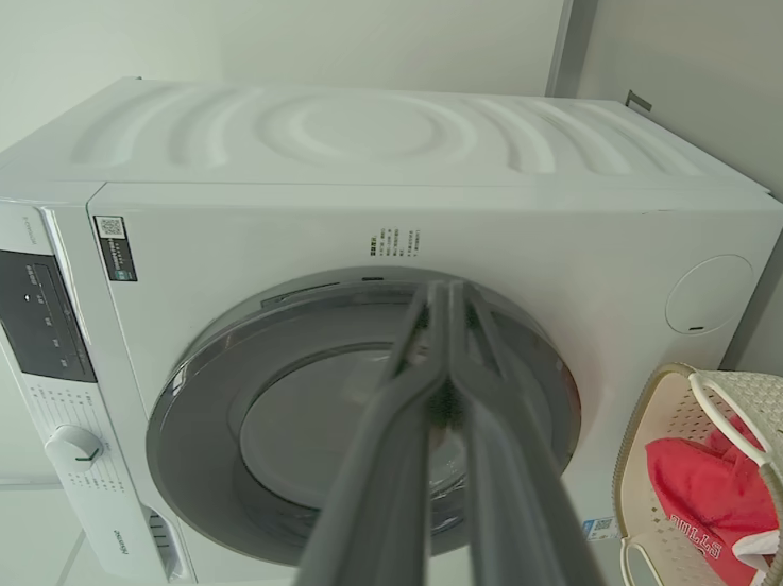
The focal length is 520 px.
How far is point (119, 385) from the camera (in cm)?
42.6
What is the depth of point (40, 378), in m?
0.420
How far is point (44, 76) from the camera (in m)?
0.831
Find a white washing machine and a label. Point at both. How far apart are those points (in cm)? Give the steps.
White washing machine: pixel (209, 231), depth ~ 37.1 cm
Label: pixel (115, 247), depth ~ 37.0 cm
Offset across the image ~ 6.8 cm
Depth offset = 37.1 - 37.0 = 0.1 cm
Straight-line distance = sqrt(offset across the image**2 + depth offset**2) = sqrt(6.8**2 + 0.1**2) = 6.8 cm
